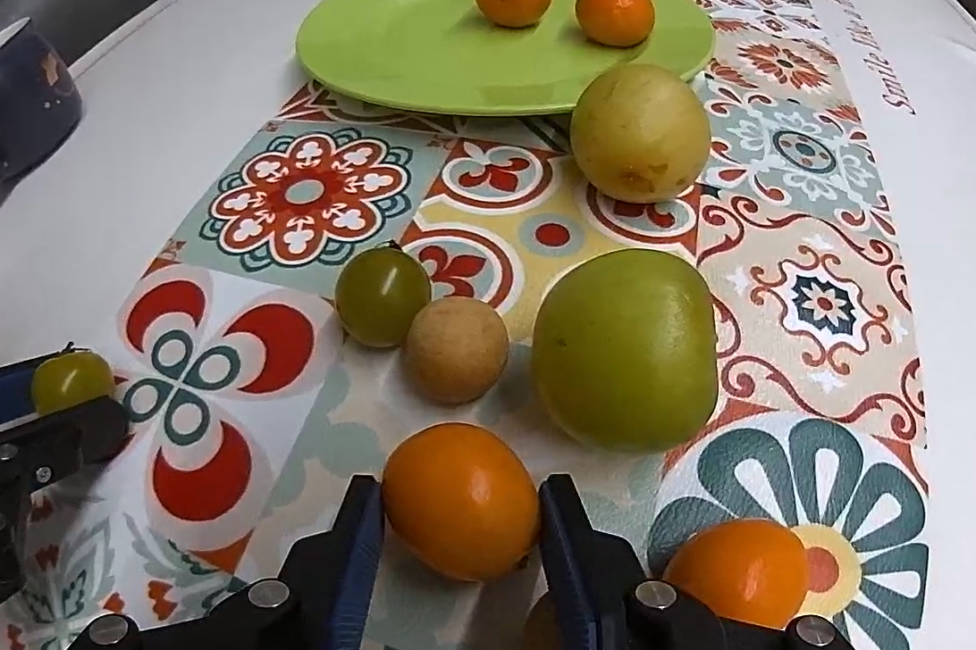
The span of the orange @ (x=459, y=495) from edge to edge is 0.036 m.
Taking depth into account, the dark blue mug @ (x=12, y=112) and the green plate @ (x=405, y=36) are 0.245 m apart.
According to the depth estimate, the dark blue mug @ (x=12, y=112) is 0.229 m from the camera.
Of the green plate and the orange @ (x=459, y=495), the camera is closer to the orange.
